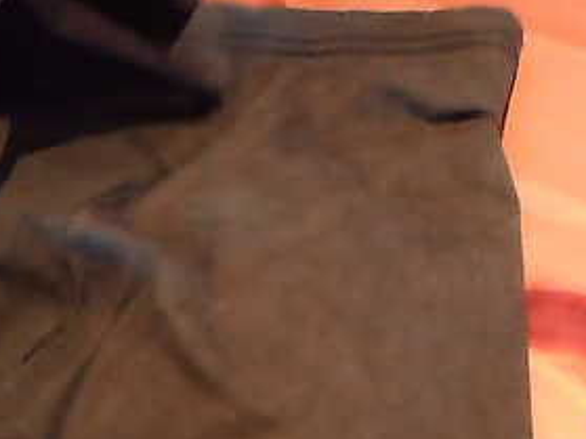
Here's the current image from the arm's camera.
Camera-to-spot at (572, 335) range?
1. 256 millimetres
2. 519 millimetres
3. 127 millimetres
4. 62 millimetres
1
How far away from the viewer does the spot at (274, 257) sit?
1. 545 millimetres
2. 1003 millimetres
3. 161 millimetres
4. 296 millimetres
4
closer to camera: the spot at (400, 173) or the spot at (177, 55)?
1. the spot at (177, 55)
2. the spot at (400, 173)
2
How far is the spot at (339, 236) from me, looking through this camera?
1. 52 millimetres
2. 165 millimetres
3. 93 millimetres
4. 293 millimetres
4
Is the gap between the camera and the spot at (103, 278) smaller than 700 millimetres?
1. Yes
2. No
1
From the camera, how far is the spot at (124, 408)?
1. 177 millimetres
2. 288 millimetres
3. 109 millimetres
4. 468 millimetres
2
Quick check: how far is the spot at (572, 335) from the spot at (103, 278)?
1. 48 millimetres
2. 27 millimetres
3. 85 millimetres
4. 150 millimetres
4
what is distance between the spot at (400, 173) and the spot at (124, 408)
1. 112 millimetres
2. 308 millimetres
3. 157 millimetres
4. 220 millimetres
1
